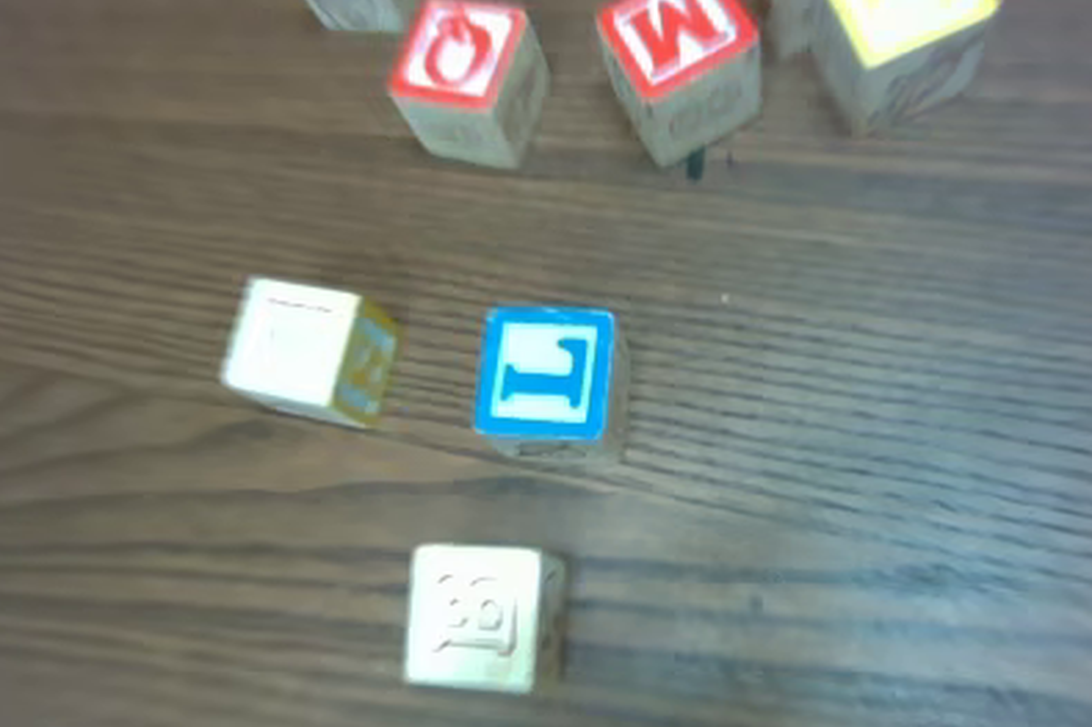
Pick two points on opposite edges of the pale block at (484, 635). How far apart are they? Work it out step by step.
Real size ≈ 3.0 cm
Endpoints: (480, 690), (491, 549)
Size in pixels = √((491 − 480)² + (690 − 549)²) = 141 px
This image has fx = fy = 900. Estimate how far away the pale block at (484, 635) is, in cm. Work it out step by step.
Depth = focal length × real size ÷ size in pixels = 900 × 3.0 ÷ 141 = 19.1 cm
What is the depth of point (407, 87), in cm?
22.8
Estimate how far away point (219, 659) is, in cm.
24.4
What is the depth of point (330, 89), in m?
0.27
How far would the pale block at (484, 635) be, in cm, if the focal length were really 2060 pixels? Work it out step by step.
Depth = focal length × real size ÷ size in pixels = 2060 × 3.0 ÷ 141 = 43.8 cm
